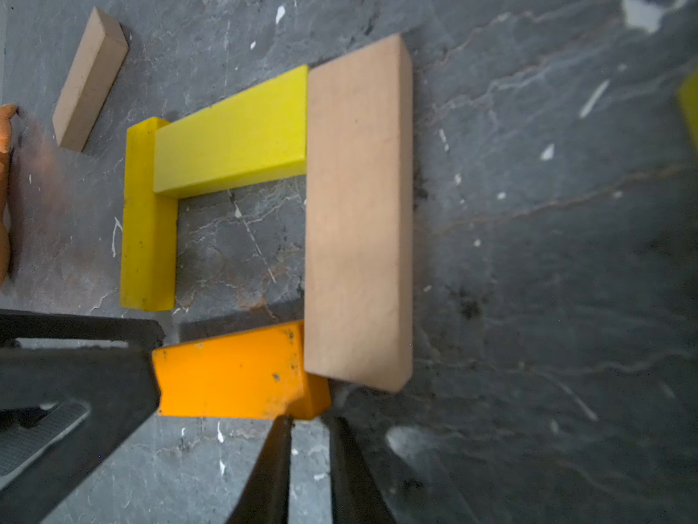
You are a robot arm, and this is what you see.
Distance from camera to the surface at (149, 231) minus distance to the surface at (497, 178): what is it?

1.9 inches

Determine the additional camera distance of the surface at (202, 334) over the surface at (612, 372).

2.4 inches

From where this photo was taken, how far away is the surface at (529, 104)?

3.2 inches

In terms of distance to the camera, which is greater: the surface at (147, 156) or the surface at (487, 144)?

The surface at (147, 156)

